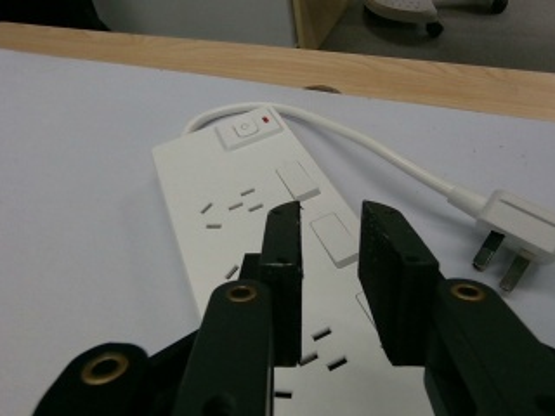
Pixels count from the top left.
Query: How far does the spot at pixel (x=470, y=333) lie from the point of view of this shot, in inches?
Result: 2.3 in
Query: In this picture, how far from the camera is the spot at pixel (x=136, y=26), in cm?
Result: 164.3 cm
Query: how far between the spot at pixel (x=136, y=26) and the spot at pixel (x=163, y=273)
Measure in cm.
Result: 173.5 cm
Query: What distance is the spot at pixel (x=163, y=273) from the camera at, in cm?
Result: 20.9 cm
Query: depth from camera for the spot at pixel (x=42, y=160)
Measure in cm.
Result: 29.6 cm
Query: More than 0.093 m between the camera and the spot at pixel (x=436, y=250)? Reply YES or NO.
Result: YES
